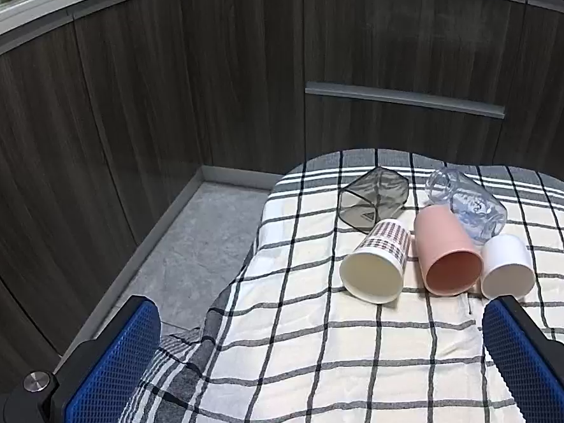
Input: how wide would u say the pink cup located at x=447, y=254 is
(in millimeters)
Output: 66
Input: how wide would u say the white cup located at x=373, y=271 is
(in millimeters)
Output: 64
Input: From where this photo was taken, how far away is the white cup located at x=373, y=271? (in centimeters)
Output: 42
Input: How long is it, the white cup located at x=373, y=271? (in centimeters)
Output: 10
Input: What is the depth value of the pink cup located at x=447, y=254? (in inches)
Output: 16
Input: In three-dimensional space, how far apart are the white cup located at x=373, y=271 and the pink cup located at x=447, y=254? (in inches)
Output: 3
